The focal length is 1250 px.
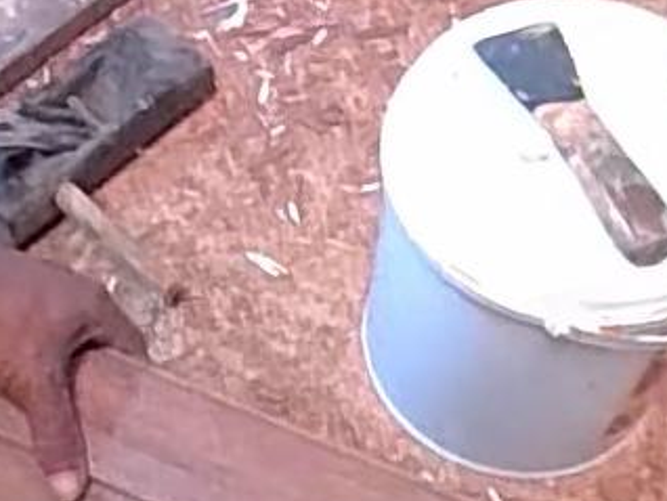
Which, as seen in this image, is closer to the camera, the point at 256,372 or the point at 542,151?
the point at 542,151

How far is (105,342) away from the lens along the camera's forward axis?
67.4 centimetres

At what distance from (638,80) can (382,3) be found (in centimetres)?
35.0

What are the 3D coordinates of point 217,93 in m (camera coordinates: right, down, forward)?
(-0.083, -0.113, 0.893)

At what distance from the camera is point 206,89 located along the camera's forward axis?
887 mm

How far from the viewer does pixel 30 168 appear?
77.9cm

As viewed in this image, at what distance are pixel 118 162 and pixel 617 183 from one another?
1.235ft

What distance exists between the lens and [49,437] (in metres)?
0.638

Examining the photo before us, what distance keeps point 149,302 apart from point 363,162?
17.9 centimetres

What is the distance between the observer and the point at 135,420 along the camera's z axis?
2.184 ft

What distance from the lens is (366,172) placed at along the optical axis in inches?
33.80

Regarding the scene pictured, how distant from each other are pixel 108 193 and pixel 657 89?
374 mm

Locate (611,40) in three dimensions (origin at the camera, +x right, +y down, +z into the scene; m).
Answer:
(0.138, -0.106, 0.646)

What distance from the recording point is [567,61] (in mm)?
639

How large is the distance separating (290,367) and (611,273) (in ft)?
0.844

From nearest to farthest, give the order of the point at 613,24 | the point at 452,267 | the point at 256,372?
the point at 452,267
the point at 613,24
the point at 256,372

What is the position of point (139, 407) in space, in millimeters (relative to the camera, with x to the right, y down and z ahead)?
(-103, 84, 666)

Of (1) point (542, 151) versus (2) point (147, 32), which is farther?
(2) point (147, 32)

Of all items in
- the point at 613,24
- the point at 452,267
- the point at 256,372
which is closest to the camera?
the point at 452,267

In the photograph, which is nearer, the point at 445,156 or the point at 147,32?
the point at 445,156

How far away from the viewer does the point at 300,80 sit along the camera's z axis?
903 millimetres

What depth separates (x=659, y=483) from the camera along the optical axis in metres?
0.745

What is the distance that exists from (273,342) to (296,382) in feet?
0.098
